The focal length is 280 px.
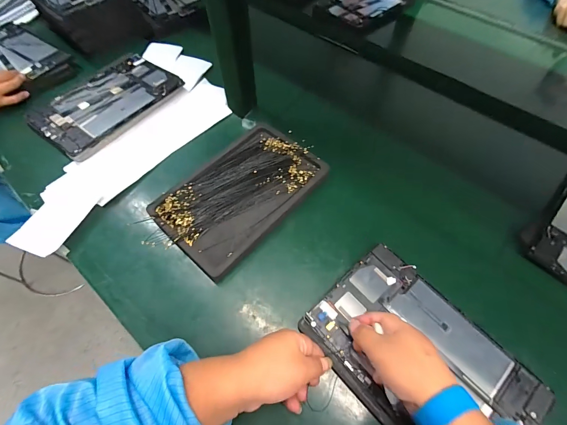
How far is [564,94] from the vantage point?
1053 millimetres

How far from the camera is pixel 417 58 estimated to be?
92.2 centimetres

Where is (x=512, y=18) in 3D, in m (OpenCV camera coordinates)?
(0.708, -0.600, 0.878)

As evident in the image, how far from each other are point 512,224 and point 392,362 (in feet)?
1.138

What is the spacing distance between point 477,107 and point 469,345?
476 millimetres

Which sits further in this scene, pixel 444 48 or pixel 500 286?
pixel 444 48

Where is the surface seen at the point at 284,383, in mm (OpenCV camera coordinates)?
(1, 161, 268)

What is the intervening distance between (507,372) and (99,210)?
57.0 centimetres

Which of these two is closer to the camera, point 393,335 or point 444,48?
point 393,335

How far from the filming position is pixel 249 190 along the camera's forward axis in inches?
17.38

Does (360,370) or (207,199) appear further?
(207,199)

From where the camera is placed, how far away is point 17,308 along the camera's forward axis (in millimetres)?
1105

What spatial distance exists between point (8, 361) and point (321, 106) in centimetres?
140.9

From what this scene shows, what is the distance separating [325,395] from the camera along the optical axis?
317 mm

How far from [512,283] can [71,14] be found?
0.885 metres

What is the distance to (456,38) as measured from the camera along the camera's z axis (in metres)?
0.806

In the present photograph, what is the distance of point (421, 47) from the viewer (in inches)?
35.23

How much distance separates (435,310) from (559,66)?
4.204 ft

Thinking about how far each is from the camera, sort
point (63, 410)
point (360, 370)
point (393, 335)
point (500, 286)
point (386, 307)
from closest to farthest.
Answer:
point (63, 410) → point (393, 335) → point (360, 370) → point (386, 307) → point (500, 286)

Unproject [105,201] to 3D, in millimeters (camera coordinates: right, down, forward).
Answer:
(-273, -16, 437)

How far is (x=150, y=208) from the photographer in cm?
41.9

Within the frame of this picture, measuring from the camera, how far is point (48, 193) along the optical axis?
443 mm

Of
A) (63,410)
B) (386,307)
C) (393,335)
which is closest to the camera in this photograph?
(63,410)
